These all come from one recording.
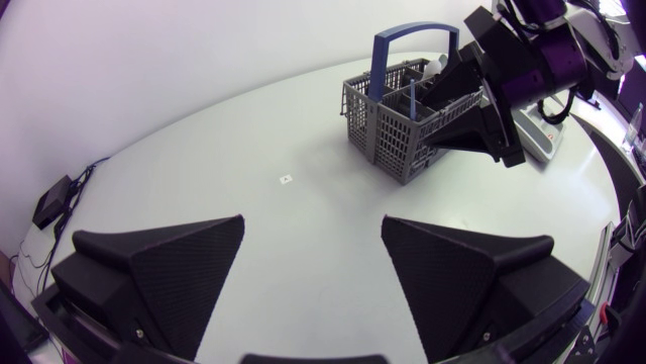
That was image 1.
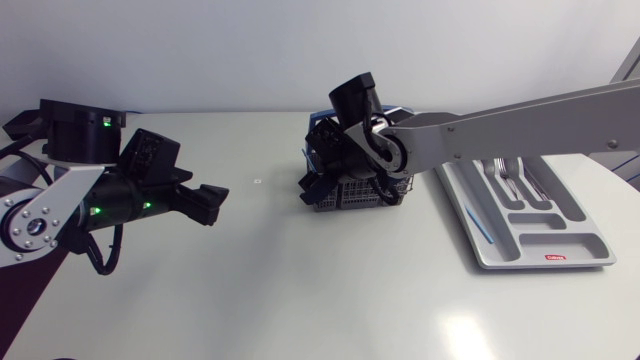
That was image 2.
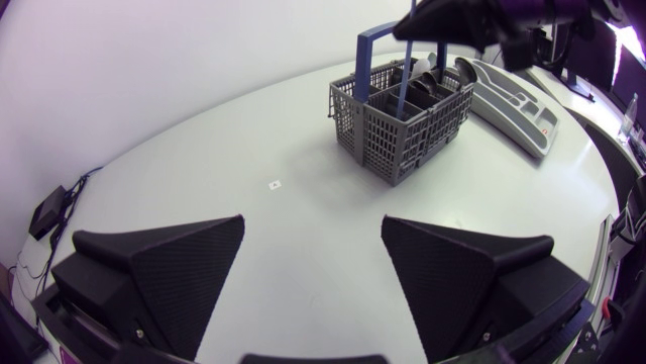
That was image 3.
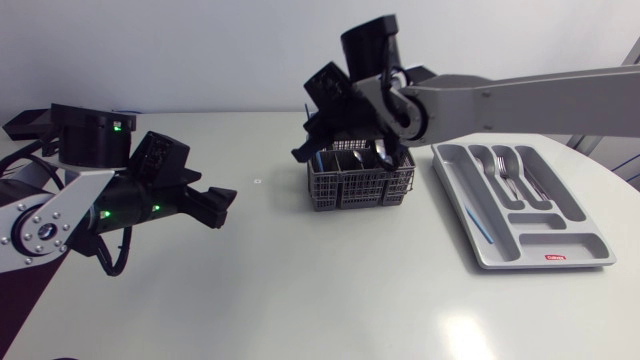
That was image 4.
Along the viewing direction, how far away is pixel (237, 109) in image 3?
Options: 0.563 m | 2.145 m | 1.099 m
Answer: 0.563 m
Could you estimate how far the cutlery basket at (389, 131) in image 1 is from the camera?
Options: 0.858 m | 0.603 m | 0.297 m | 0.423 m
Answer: 0.297 m
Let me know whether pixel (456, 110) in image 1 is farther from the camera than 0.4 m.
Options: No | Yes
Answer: No
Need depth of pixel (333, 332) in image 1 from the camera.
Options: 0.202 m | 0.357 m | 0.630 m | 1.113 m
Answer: 0.202 m
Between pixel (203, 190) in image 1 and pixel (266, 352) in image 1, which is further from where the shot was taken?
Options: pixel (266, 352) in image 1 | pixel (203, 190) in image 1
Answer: pixel (203, 190) in image 1
